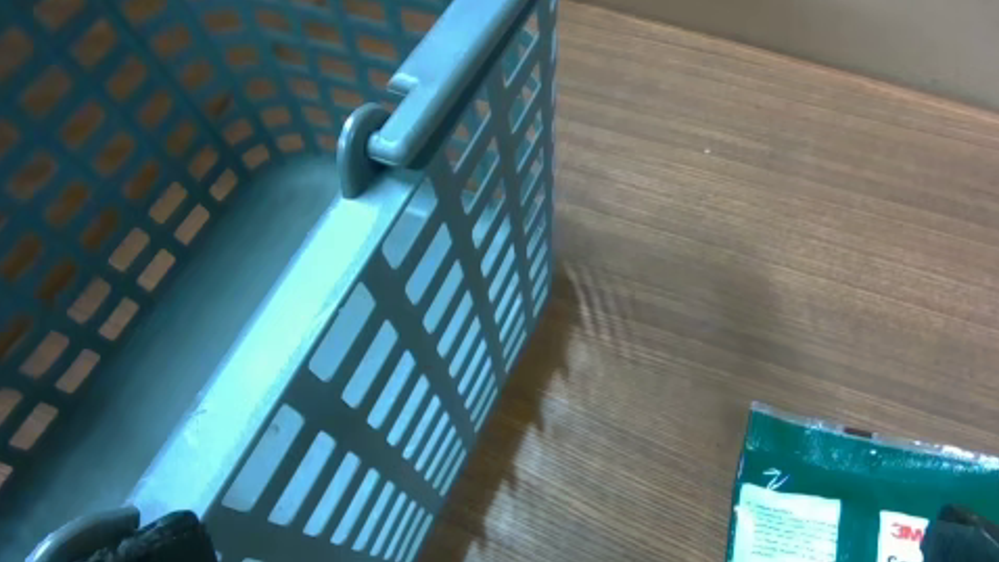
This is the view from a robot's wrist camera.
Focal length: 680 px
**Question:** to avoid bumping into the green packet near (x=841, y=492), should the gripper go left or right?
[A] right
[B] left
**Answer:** [B]

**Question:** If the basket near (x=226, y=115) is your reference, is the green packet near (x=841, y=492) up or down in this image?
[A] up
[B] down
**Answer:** [B]

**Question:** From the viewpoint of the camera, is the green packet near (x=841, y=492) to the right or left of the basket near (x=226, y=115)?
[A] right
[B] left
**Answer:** [A]

